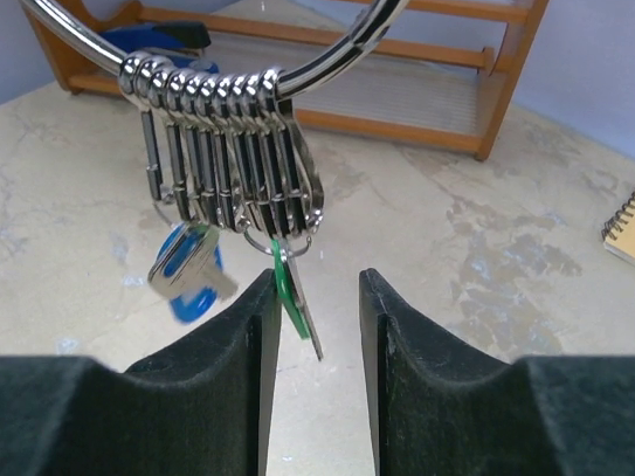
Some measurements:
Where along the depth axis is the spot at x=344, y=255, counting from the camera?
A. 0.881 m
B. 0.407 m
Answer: B
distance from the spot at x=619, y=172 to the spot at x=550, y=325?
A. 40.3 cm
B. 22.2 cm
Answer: B
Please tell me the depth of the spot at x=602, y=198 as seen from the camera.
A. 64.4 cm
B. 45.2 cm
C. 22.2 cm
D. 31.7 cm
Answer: B
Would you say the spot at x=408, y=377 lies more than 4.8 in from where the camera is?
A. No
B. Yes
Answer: A
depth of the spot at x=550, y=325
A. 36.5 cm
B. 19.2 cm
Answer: A
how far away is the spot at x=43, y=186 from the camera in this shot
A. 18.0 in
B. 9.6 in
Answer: A
